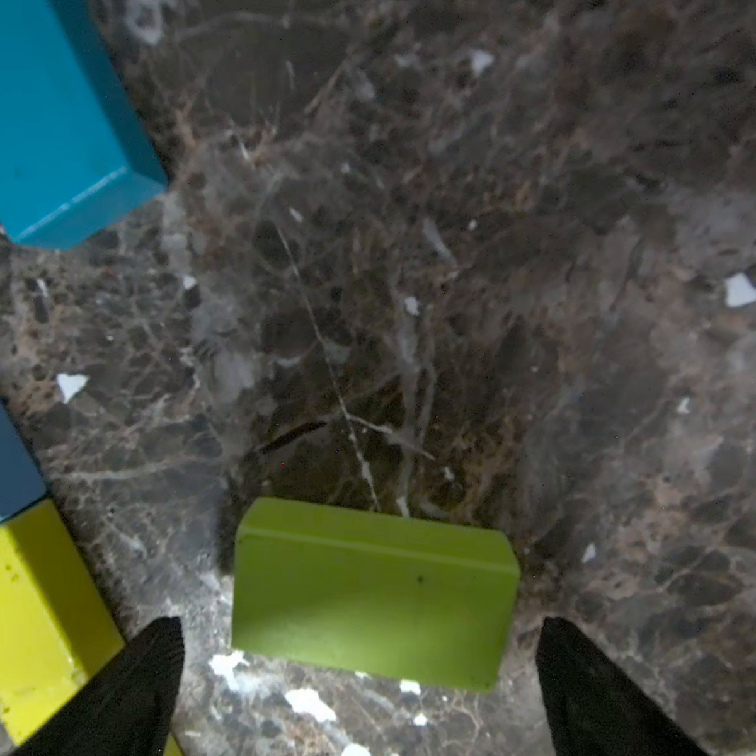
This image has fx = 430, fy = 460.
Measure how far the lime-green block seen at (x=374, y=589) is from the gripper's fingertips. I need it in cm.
1.3 cm
